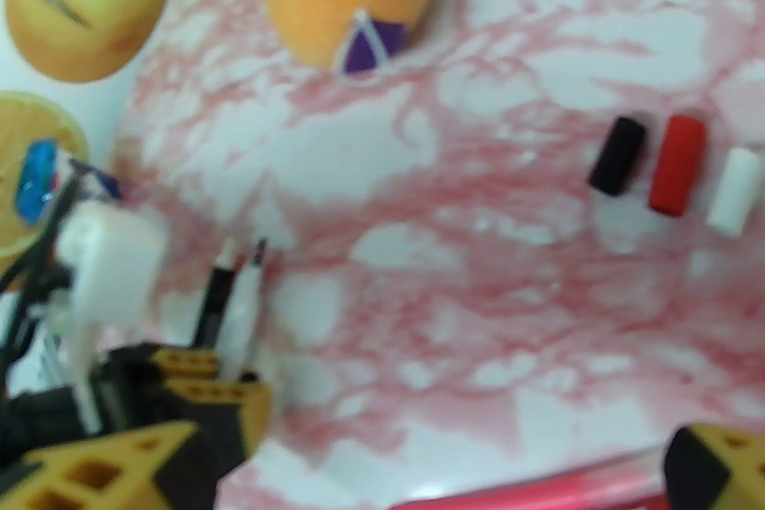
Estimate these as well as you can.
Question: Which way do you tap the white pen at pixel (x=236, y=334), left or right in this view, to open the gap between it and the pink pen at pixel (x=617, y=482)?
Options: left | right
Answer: left

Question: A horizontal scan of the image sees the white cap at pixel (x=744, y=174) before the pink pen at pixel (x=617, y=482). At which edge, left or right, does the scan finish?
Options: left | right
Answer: left

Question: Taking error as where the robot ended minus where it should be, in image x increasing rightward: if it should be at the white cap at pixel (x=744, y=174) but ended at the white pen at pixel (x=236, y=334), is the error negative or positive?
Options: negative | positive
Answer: negative

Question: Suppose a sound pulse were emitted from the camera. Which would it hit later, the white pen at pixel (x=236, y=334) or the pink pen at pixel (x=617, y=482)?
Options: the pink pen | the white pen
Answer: the white pen

